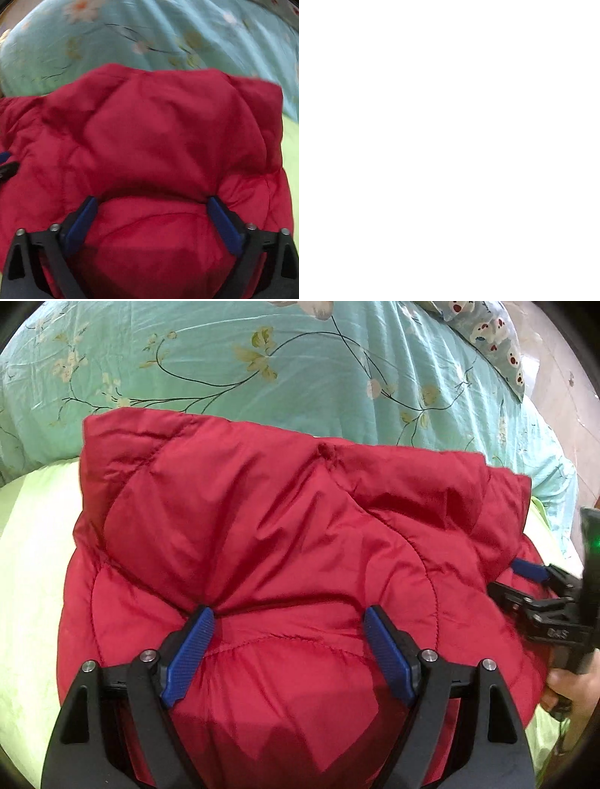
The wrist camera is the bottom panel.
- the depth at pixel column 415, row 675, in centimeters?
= 6.3
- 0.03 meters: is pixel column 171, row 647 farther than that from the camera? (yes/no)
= yes
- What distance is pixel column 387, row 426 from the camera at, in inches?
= 11.6
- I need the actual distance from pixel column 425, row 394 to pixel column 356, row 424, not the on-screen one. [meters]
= 0.131
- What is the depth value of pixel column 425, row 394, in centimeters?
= 25.0
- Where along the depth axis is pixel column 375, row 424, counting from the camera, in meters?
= 0.290
